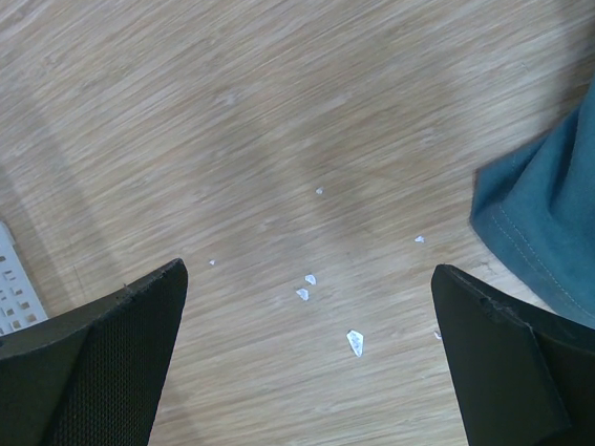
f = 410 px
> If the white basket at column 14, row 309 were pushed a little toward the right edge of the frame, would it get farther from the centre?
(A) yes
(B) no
(B)
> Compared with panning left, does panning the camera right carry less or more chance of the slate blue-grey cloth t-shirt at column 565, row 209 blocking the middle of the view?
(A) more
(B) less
(A)
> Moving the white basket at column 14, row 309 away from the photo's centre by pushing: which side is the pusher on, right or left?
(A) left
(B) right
(B)
